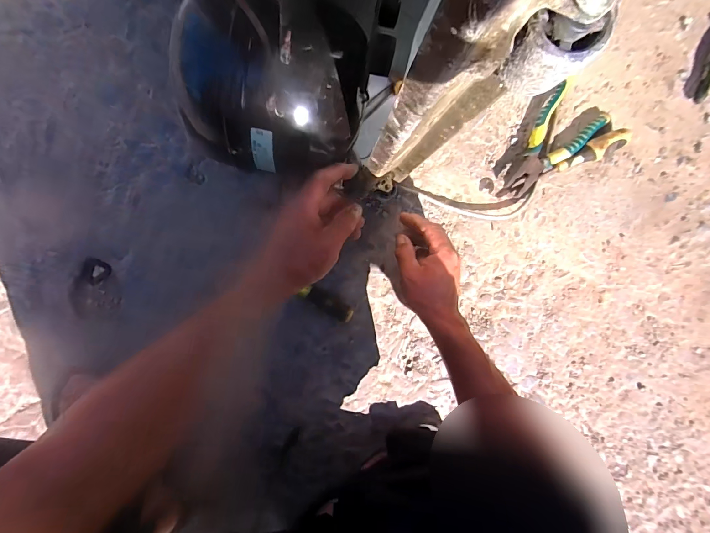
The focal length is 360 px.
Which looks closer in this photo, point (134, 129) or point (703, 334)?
point (134, 129)

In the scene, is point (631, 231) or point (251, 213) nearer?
point (251, 213)

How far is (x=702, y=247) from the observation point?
1.968 feet

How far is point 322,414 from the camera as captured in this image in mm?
564

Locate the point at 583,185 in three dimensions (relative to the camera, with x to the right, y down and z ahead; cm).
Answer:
(36.6, -13.0, 57.0)

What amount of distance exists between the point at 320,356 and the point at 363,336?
74 millimetres

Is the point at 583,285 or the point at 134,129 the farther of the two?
the point at 583,285

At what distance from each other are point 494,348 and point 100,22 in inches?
29.91

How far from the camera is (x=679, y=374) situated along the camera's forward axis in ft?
1.947

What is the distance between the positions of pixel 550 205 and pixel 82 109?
0.717 meters

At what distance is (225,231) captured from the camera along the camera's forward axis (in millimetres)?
526

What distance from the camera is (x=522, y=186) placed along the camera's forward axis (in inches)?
21.41

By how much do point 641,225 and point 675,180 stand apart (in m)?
0.091

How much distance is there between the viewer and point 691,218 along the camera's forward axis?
583 millimetres

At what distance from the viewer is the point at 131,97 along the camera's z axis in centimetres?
51.4

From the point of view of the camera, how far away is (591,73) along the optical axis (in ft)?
1.872

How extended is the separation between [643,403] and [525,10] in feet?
2.425

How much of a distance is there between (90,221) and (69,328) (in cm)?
16.1

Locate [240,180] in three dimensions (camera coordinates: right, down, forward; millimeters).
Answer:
(-169, -126, 524)

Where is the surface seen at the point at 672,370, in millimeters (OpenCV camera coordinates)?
(527, 172, 594)

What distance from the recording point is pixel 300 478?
550mm
